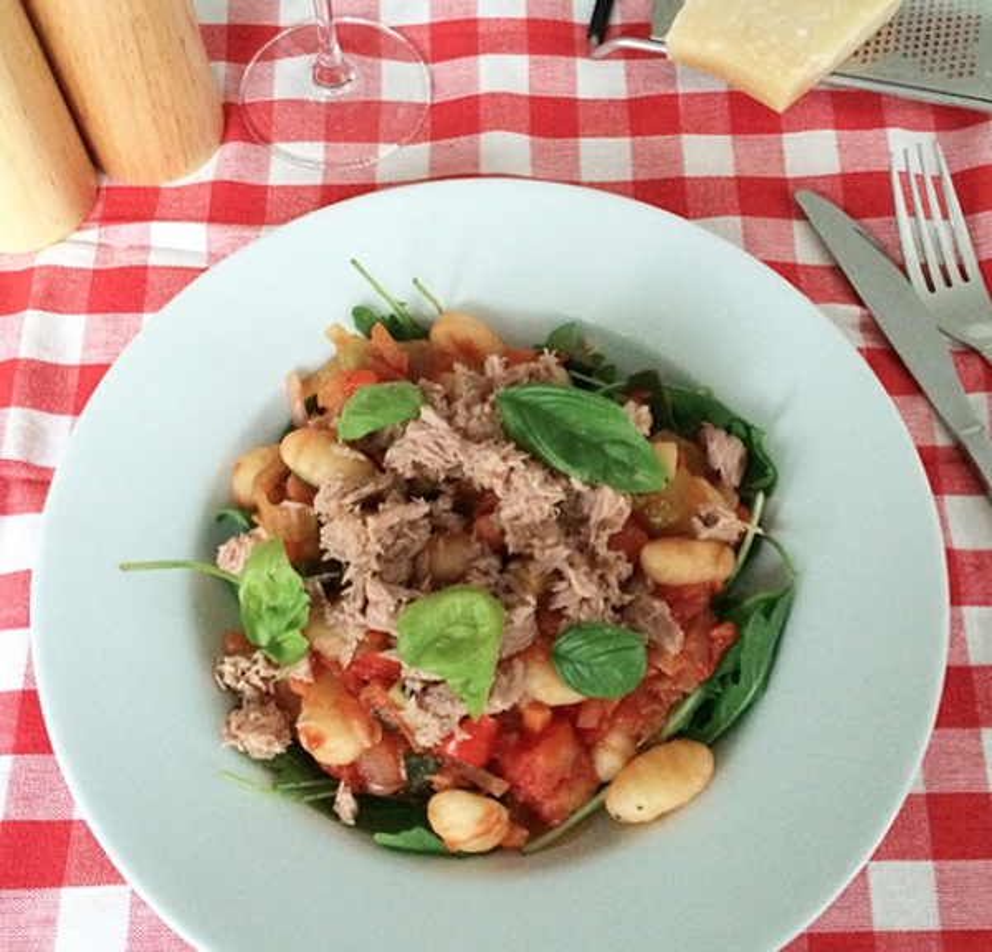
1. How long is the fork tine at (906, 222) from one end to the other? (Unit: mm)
50
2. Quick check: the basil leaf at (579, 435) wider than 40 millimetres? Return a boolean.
false
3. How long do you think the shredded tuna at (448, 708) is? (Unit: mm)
36
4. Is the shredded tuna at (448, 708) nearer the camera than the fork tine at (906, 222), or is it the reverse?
shredded tuna
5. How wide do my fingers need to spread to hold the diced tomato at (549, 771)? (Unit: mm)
25
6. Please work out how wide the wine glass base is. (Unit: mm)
72
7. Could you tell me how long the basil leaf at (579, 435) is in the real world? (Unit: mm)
54
